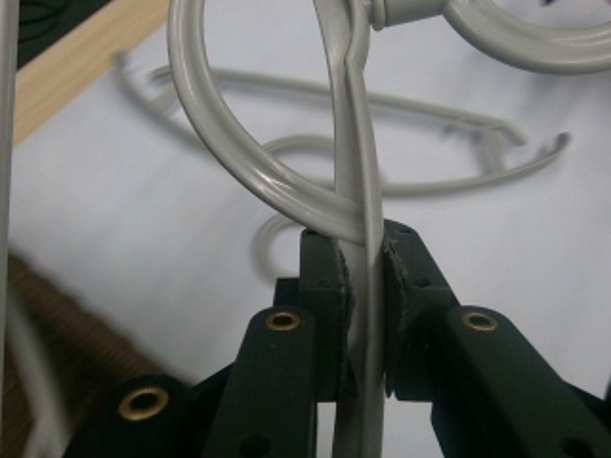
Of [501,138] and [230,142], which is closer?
[230,142]

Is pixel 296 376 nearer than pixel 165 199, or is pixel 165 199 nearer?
pixel 296 376

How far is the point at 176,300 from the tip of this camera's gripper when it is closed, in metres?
0.233

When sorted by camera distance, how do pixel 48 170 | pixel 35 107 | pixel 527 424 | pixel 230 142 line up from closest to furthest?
pixel 527 424
pixel 230 142
pixel 48 170
pixel 35 107

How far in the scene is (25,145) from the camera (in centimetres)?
37.7

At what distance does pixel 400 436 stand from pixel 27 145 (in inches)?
15.40

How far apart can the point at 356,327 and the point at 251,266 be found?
0.241m

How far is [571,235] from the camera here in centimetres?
33.7

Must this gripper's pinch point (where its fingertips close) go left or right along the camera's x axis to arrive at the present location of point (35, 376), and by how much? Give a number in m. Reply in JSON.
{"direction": "left", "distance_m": 0.158}

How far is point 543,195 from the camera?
353 millimetres

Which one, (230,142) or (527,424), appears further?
(230,142)

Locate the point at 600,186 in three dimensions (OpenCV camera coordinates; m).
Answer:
(0.262, -0.038, 0.357)

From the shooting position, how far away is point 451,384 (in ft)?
0.209

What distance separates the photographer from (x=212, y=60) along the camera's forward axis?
0.421m

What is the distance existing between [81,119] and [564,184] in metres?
0.443

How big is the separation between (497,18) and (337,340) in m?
0.082

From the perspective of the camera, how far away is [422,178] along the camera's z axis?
0.361 meters

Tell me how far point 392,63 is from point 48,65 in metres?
0.363

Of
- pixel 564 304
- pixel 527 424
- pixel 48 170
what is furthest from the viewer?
pixel 48 170

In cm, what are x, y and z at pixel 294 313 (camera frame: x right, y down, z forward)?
(-0.2, 1.5, 7.3)

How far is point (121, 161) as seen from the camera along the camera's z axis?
368 mm

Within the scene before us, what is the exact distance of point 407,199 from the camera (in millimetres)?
351

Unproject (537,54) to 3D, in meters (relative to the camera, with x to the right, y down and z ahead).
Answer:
(0.054, -0.041, 0.095)

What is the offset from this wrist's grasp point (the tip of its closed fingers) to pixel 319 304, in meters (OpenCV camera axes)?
(-0.011, 0.007, -0.036)

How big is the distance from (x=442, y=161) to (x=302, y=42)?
19.4cm

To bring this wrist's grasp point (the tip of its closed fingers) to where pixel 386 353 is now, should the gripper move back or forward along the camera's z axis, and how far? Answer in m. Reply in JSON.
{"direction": "back", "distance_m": 0.030}

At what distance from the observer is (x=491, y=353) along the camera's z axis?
0.202 ft
